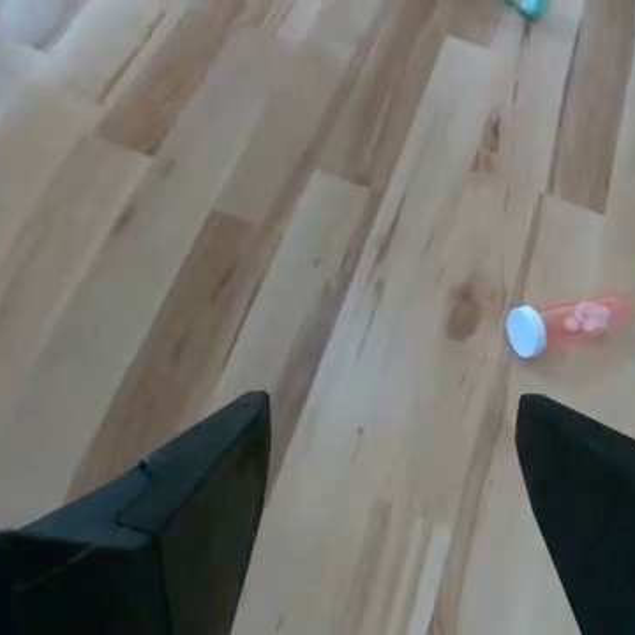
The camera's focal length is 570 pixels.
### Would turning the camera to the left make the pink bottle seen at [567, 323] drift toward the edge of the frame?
Yes.

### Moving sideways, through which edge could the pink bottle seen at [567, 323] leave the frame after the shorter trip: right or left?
Right.

